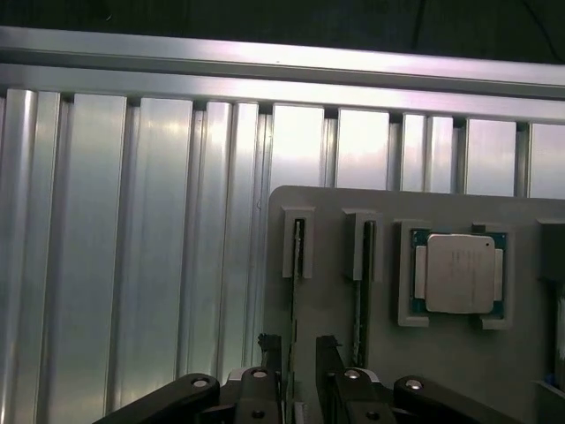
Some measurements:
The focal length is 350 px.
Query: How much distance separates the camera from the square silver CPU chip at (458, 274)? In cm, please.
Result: 18.8 cm
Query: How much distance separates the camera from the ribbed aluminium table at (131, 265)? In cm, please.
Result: 20.4 cm
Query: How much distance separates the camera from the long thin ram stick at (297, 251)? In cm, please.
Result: 17.7 cm
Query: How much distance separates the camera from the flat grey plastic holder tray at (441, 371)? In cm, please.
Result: 19.9 cm
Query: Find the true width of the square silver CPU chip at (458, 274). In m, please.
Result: 0.037 m
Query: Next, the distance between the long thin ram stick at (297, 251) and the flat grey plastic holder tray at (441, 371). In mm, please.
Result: 113 mm
